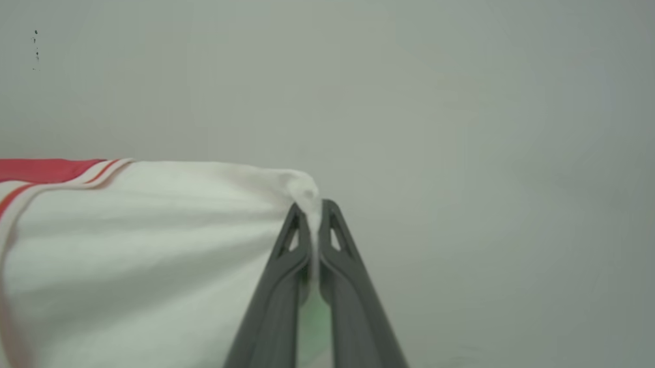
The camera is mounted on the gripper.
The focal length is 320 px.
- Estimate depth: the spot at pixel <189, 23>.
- Roughly 14.1 inches from the viewpoint.
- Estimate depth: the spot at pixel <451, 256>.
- Roughly 18.6 inches from the viewpoint.
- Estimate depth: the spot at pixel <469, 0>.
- Roughly 14.4 inches from the viewpoint.
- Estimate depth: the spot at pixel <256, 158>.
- Roughly 16.1 inches from the viewpoint.
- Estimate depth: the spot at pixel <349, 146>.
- Roughly 16.1 inches from the viewpoint.
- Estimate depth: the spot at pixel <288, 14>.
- Roughly 14.4 inches from the viewpoint.
